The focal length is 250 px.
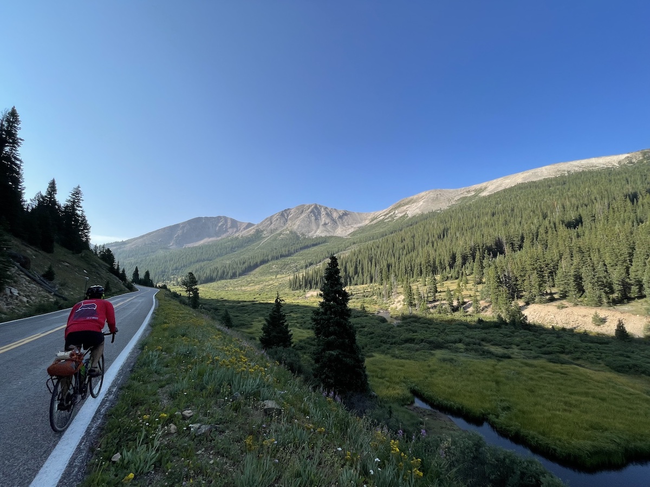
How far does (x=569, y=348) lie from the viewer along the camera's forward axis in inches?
1464

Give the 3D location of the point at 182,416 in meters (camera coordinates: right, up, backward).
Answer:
(-2.56, -3.13, -4.46)

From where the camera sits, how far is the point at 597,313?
51.8m

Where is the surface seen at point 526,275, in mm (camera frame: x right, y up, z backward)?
(60101, -9600, -73688)

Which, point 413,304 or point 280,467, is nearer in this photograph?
point 280,467

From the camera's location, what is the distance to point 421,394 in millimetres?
24172

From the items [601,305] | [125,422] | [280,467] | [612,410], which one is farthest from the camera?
[601,305]

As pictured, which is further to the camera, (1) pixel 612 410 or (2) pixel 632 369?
(2) pixel 632 369

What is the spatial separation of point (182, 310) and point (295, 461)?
21.7 metres

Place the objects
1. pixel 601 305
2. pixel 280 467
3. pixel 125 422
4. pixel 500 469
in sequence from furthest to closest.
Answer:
pixel 601 305 → pixel 500 469 → pixel 125 422 → pixel 280 467

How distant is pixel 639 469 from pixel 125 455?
27636 millimetres

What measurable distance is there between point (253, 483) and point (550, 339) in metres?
56.9

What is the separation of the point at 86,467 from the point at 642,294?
9335 cm

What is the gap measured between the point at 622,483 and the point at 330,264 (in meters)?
21.9

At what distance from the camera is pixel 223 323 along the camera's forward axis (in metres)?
31.5

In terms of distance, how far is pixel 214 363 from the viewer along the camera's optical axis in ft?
24.3

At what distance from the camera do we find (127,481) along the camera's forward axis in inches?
116

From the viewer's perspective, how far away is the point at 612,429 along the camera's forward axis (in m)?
18.0

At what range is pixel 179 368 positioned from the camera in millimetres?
6844

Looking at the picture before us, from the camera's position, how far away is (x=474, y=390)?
2409 cm

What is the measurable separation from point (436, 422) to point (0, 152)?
6385 cm

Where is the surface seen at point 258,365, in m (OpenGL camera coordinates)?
(-2.20, -4.05, -8.21)

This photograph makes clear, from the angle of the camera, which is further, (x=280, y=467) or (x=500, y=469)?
(x=500, y=469)
